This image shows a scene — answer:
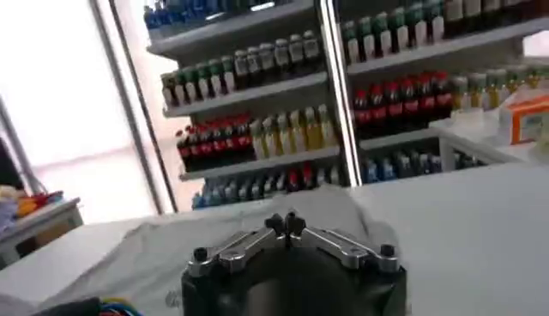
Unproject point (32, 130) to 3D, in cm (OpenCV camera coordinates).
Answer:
(-213.6, -28.4, 244.4)

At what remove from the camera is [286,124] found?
1.443m

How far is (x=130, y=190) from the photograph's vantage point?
242.2 centimetres

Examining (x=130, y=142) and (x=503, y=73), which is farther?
(x=130, y=142)

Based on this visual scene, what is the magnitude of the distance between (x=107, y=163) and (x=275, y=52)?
1834 millimetres

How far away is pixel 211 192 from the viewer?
1.628 metres

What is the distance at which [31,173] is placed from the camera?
2582mm

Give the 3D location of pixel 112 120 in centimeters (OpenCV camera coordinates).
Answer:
(-132.6, -34.5, 226.8)

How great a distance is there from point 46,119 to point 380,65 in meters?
2.661

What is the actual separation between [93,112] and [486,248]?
2659 millimetres

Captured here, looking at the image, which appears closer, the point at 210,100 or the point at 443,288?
the point at 443,288

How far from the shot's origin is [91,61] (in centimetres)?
215.2

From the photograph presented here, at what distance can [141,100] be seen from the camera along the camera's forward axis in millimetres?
1427

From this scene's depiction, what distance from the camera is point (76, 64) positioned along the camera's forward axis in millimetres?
2183

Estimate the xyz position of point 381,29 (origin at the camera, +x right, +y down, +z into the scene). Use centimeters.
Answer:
(46.6, -60.1, 126.9)

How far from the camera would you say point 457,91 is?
1245 mm

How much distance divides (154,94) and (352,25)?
1517mm

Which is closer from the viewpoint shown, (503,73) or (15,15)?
(503,73)

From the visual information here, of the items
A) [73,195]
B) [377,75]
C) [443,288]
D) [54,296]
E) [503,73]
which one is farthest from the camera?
[73,195]

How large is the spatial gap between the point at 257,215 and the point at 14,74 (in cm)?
281.8

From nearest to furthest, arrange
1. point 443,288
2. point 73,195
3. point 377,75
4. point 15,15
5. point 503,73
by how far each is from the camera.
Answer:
point 443,288 → point 503,73 → point 377,75 → point 15,15 → point 73,195

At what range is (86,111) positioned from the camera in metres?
2.290

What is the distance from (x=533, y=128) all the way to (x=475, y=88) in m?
0.644
